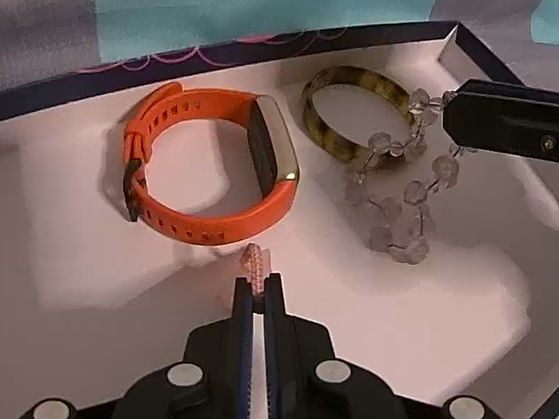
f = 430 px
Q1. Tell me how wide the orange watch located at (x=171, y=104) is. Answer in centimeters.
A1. That'd be about 6.1 centimeters.

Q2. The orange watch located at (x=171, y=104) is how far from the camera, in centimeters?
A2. The orange watch located at (x=171, y=104) sits about 17.0 centimeters away.

